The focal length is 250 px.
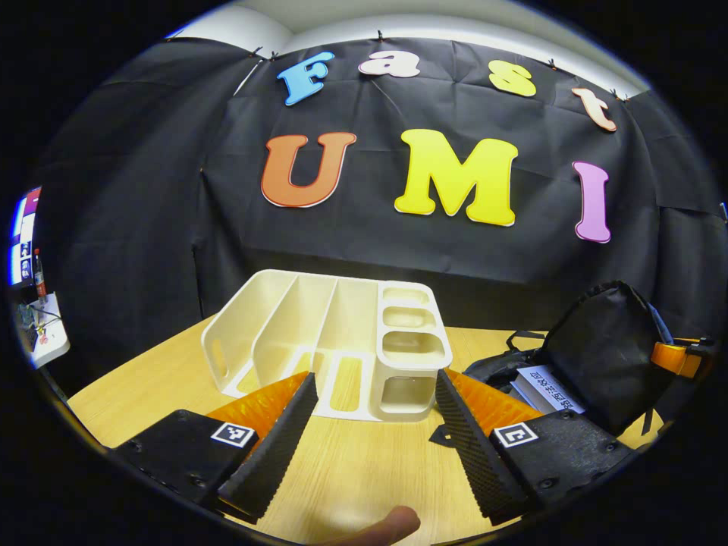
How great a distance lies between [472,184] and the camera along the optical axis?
575 millimetres

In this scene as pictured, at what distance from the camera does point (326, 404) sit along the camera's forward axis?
0.309 m

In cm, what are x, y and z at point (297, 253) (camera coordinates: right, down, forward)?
(-20.0, -6.6, 70.1)

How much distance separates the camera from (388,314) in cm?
37.8

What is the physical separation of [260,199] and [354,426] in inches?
28.68

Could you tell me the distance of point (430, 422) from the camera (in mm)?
275

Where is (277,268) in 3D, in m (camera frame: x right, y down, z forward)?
(-0.274, -0.018, 0.723)

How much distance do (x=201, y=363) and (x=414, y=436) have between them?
39.1 cm

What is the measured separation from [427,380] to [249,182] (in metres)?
0.790

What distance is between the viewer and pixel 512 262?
584mm

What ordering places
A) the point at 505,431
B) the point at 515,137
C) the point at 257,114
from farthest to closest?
1. the point at 257,114
2. the point at 515,137
3. the point at 505,431

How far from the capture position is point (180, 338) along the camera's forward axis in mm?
408

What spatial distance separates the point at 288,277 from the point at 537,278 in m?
0.666

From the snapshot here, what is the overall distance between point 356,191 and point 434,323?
0.489m

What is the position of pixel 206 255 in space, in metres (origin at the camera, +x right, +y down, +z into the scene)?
(-0.582, -0.076, 0.747)

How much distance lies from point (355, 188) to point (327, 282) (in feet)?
1.177

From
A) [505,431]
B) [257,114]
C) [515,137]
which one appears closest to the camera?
[505,431]

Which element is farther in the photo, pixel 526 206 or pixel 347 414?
pixel 526 206

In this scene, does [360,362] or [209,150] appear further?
[209,150]

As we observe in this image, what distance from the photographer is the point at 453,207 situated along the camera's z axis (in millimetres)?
602

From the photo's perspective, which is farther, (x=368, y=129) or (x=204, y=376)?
(x=368, y=129)

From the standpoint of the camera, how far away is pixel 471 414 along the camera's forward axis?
0.084 m

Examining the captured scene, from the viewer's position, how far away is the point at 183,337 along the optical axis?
41.8 centimetres
